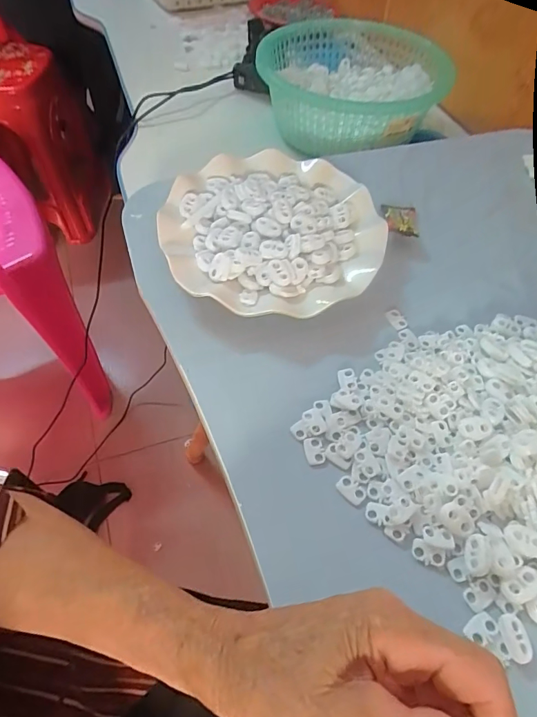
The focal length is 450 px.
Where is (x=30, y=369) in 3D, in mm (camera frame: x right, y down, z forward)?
(-644, 29, 1200)

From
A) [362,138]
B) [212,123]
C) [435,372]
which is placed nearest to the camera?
[435,372]

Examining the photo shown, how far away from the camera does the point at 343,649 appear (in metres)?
0.175

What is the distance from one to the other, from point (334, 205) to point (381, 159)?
0.115 metres

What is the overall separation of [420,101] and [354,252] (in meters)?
0.246

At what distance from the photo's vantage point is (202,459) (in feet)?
3.376

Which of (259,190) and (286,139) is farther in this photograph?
(286,139)

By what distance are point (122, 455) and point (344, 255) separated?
85.6 centimetres

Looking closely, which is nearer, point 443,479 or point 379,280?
point 443,479

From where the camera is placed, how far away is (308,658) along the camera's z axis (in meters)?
0.175

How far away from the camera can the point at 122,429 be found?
1.087 m

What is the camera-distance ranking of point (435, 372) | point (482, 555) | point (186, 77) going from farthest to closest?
point (186, 77)
point (435, 372)
point (482, 555)

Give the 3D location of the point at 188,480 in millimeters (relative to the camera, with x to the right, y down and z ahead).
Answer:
(-184, 281, 1025)

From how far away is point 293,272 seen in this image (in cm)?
33.5

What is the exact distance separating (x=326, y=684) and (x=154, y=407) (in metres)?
1.003

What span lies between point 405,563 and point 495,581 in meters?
0.050

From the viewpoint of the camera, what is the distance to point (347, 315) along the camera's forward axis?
13.75 inches

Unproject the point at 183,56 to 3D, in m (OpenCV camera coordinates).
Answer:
(-0.139, -0.490, 0.728)

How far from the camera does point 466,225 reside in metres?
0.424

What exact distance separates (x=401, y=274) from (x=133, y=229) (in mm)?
241

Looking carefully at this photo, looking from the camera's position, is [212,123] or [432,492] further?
[212,123]

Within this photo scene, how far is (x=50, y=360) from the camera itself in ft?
3.883

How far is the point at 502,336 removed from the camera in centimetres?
33.6
